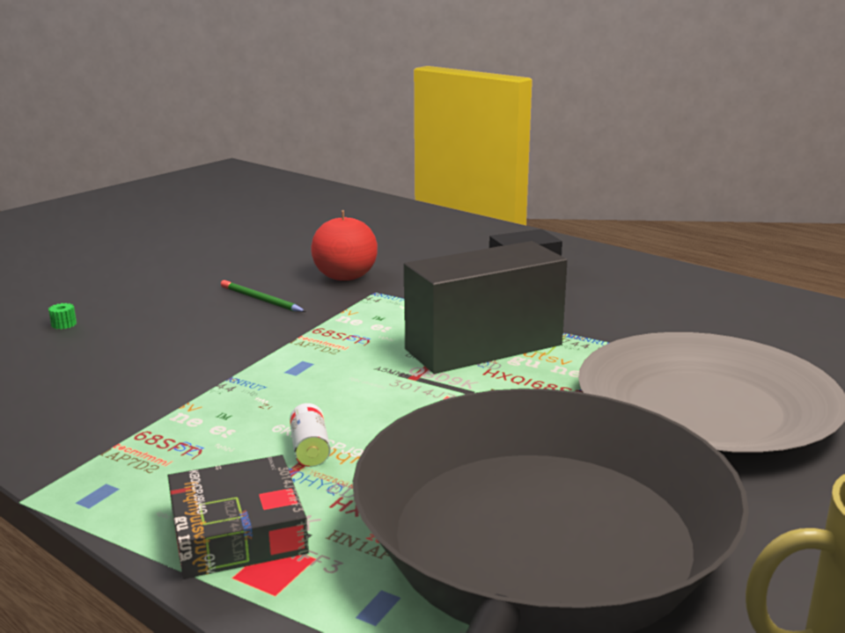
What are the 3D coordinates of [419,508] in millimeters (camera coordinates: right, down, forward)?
(-2, 128, 623)

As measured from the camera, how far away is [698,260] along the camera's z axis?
3472 millimetres

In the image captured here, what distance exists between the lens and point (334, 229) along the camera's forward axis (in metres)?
1.00

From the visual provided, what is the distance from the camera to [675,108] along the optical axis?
374.9cm

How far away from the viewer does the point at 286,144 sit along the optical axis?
12.827 ft

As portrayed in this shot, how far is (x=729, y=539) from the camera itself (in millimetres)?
537

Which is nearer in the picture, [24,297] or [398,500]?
[398,500]

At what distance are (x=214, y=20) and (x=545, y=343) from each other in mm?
3254

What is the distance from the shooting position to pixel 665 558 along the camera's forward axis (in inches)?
22.57

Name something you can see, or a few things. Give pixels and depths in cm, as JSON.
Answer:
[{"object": "battery", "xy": [309, 435], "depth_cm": 66.9}, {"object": "pen", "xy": [260, 296], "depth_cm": 97.0}]

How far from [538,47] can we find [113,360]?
314.0cm

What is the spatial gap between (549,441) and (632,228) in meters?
3.28

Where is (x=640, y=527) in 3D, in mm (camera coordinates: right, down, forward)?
(140, 135, 603)

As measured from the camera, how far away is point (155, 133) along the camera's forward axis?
12.884ft

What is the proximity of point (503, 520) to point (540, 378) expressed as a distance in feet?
0.71

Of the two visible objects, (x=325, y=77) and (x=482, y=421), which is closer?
(x=482, y=421)

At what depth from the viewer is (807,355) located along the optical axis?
84.8cm

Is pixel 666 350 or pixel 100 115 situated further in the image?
pixel 100 115
